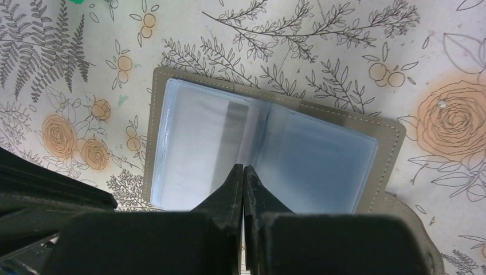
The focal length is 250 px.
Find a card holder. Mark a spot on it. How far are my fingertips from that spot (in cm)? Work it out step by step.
Where the fingertips would meet: pixel (244, 170), depth ≈ 14.9 cm
Card holder: pixel (223, 129), depth ≈ 15.7 cm
Forward = object depth - fingertip depth = 15.7 - 14.9 = 0.8 cm
Right of the fingertips ≈ -1.3 cm
Down from the fingertips ≈ -2.5 cm
Distance = √(forward² + right² + down²) = √(0.8² + (-1.3)² + (-2.5)²) = 2.9 cm
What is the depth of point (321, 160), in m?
0.14
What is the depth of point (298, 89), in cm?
15.0
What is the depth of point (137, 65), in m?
0.18
